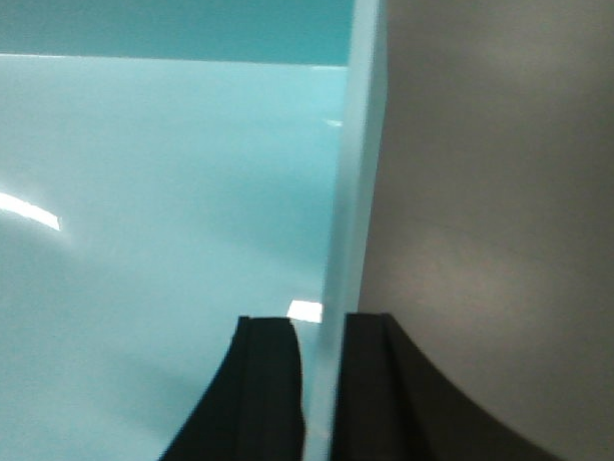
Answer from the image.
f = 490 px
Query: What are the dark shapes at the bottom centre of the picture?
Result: The gripper's black fingers
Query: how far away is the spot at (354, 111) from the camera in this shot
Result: 12.3 cm
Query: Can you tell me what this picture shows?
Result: A close, blurry view of a smooth, light teal object with a rounded rim beside a plain brownish-grey surface, with two dark gripper fingers at the bottom.
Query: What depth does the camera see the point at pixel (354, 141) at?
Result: 12.5 cm
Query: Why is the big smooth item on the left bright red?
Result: It isn't red; it's a pale blue-green.
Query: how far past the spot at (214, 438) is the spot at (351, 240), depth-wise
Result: 8.0 cm
